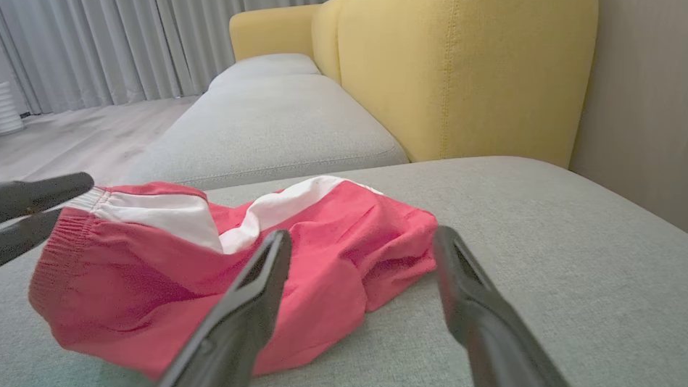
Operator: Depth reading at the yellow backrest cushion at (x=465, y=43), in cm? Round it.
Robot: 59
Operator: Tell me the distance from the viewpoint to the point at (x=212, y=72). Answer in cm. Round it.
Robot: 348
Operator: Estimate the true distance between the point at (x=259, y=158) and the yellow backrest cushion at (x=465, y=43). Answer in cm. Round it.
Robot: 41
